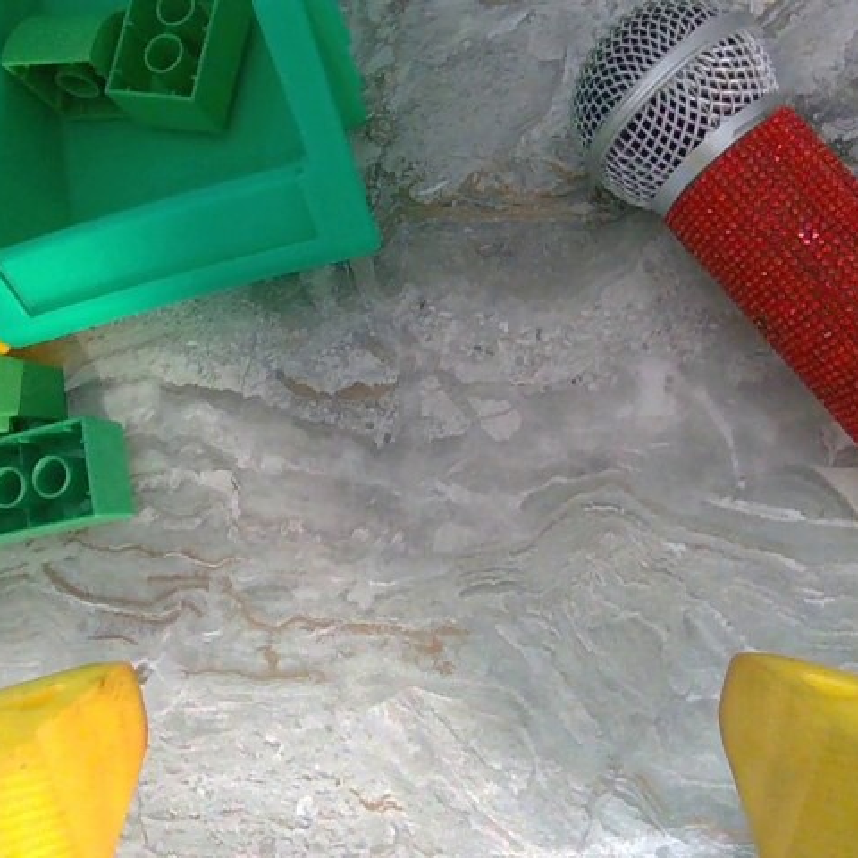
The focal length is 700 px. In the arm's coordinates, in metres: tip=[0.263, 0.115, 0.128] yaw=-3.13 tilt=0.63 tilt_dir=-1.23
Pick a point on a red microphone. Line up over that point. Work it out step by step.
Red microphone: at (853, 306)
Going straight down, the gripper lands at: (521, 605)
Offset right in the picture ≈ 0.082 m
Offset up in the picture ≈ 0.070 m
Picture right, in the arm's axes = (cos(yaw), sin(yaw)) = (cos(-3.13), sin(-3.13)) = (-1.000, -0.012)
Picture up, in the arm's axes = (-sin(yaw), cos(yaw)) = (0.012, -1.000)
Move = offset right × picture right + offset up × picture up = 0.082 × (-1.000, -0.012) + 0.070 × (0.012, -1.000) = (-0.081, -0.071) m
New position = tip + move = (0.263, 0.115) + (-0.081, -0.071) = (0.182, 0.044) m
Length of the move = √((-0.081)² + (-0.071)²) = 0.108 m
Lined up to begin with (within 0.02 m)? 0.108 ≥ 0.02, so no
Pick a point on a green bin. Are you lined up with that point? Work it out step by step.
Green bin: at (174, 215)
Going straight down, the gripper lands at: (521, 605)
Offset right in the picture ≈ -0.084 m
Offset up in the picture ≈ 0.107 m
Picture right, in the arm's axes = (cos(yaw), sin(yaw)) = (cos(-3.13), sin(-3.13)) = (-1.000, -0.012)
Picture up, in the arm's axes = (-sin(yaw), cos(yaw)) = (0.012, -1.000)
Move = offset right × picture right + offset up × picture up = -0.084 × (-1.000, -0.012) + 0.107 × (0.012, -1.000) = (0.085, -0.106) m
New position = tip + move = (0.263, 0.115) + (0.085, -0.106) = (0.348, 0.009) m
Length of the move = √(0.085² + (-0.106)²) = 0.136 m
Lined up (within 0.02 m)? 0.136 ≥ 0.02, so no
